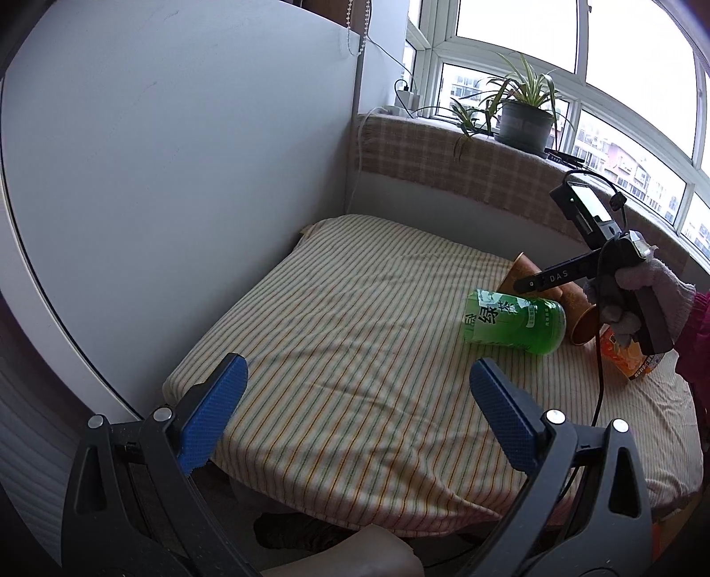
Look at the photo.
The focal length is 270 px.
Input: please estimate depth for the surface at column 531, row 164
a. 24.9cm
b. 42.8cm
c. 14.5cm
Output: b
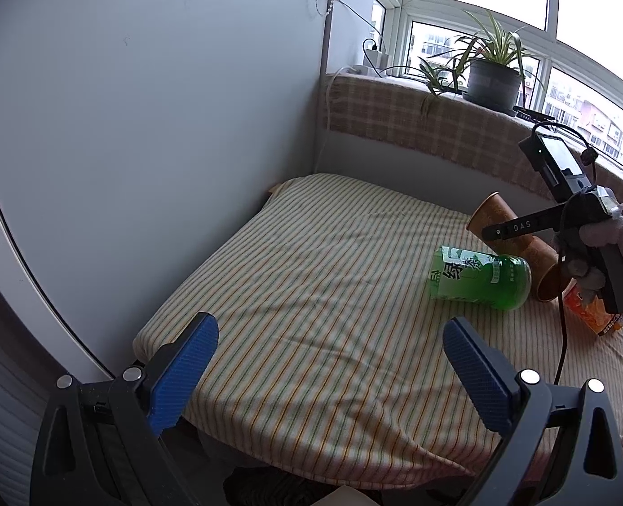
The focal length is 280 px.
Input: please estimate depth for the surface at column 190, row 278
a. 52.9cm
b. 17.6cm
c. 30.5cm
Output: c
